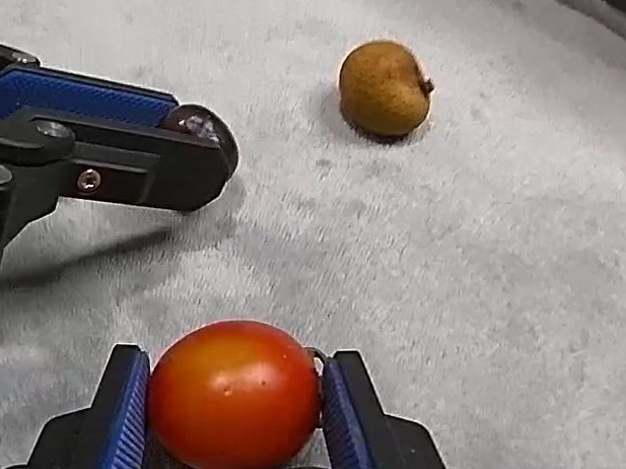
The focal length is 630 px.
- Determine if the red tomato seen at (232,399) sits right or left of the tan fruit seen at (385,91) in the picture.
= left
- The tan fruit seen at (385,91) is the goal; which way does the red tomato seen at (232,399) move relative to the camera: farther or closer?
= farther
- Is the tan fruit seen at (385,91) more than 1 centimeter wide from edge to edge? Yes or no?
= Yes
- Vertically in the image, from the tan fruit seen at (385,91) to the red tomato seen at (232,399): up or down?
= down
